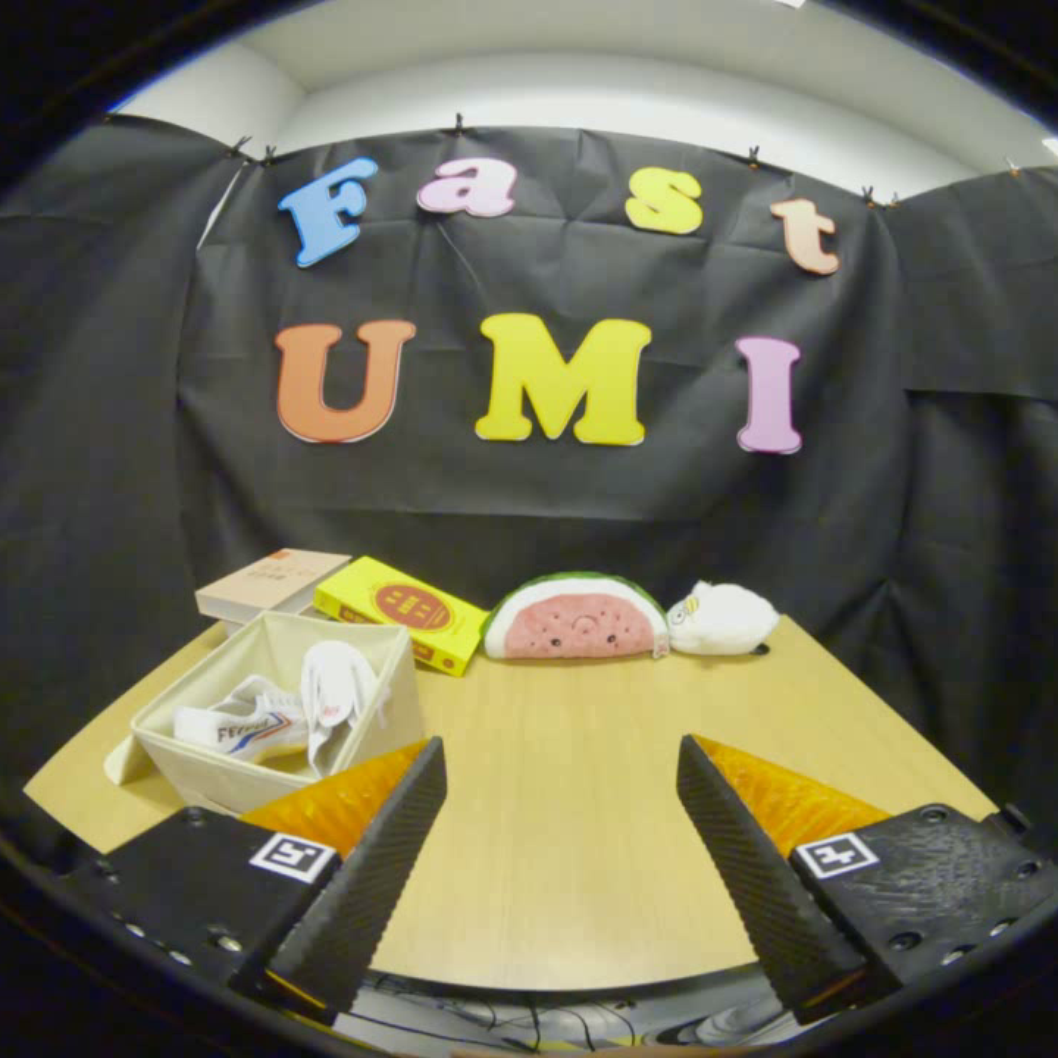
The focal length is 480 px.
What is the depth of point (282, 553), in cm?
82.3
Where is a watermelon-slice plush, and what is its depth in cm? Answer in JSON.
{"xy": [575, 619], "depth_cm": 71.7}
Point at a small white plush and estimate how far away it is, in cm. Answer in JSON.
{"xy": [722, 619], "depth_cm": 74.2}
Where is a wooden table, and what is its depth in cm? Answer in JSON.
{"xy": [575, 823], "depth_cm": 38.2}
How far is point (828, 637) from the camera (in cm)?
109.3
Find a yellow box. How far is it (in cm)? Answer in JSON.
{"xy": [401, 609], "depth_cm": 70.2}
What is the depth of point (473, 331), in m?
0.93
